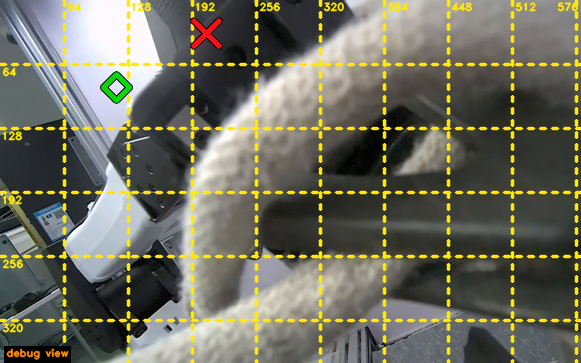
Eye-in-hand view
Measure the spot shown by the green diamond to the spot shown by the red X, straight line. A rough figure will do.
approx 0.65 m

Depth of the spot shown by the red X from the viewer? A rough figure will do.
0.09 m, roughly.

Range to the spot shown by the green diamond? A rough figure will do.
Approximately 0.65 m.

